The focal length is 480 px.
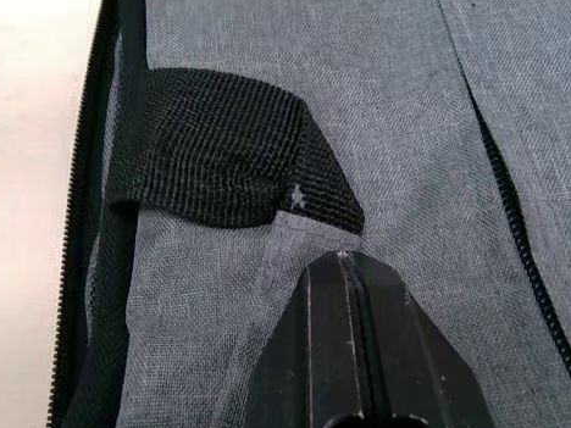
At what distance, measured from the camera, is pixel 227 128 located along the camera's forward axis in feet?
0.351

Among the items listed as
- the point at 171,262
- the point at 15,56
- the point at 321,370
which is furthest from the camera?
the point at 15,56

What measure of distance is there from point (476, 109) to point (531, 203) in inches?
1.04

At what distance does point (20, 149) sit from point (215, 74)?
6.6cm

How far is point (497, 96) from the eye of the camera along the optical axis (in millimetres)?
109

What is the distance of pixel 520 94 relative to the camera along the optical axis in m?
0.109

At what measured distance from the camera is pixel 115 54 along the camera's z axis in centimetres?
13.5

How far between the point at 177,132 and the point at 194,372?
0.051 metres

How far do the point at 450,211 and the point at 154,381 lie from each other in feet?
0.224

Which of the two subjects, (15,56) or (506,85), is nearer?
(506,85)

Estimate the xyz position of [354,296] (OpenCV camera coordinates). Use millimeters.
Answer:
(11, 13, 75)

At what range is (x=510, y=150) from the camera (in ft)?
0.335

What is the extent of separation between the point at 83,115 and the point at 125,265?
5.0cm

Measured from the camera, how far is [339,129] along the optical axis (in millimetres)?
113

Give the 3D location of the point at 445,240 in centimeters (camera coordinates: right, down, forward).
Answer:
(3.3, 0.6, 9.8)

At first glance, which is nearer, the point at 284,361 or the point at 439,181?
the point at 284,361

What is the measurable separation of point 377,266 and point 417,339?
0.061 feet

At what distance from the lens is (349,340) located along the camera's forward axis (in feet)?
0.217

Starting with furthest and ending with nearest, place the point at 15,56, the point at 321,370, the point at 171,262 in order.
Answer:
1. the point at 15,56
2. the point at 171,262
3. the point at 321,370

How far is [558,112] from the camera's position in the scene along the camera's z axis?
0.347 feet

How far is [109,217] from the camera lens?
108 millimetres

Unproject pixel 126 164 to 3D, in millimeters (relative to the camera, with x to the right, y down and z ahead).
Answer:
(-36, -11, 108)
